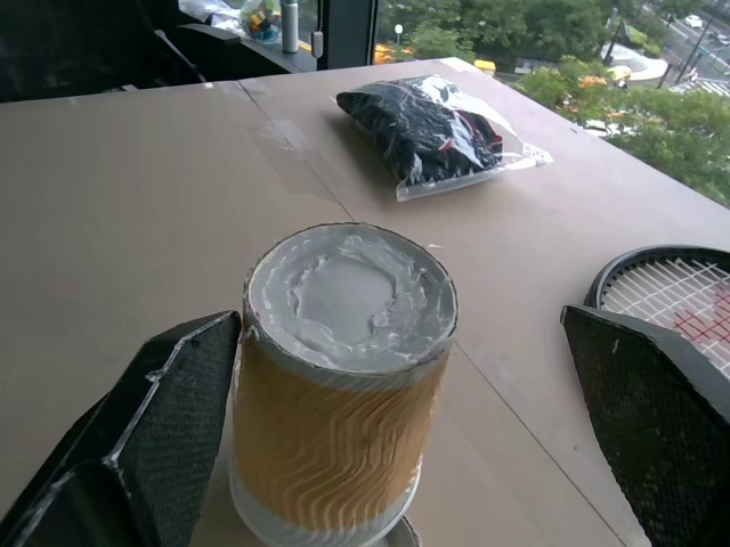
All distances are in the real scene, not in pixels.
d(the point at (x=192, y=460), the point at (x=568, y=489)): 23.4 cm
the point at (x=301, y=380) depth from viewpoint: 10.7 cm
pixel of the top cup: (x=343, y=377)
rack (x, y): Not in the image
